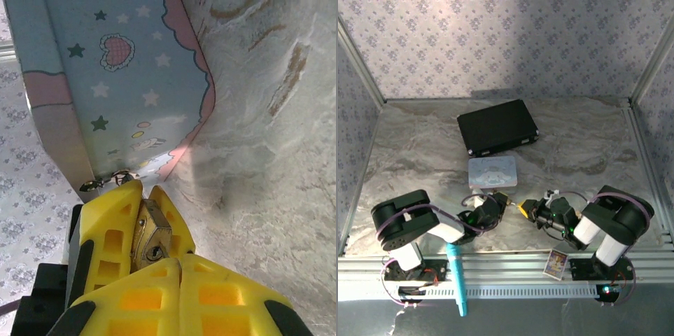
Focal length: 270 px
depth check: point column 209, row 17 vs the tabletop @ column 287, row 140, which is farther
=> point column 209, row 17
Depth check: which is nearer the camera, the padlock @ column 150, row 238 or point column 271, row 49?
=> point column 271, row 49
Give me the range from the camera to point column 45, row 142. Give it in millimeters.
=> 101 millimetres
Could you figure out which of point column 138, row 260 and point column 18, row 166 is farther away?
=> point column 18, row 166
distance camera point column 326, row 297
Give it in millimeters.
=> 83 millimetres
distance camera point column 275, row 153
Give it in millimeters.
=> 90 millimetres
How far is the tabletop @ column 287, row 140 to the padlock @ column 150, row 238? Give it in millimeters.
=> 65 millimetres
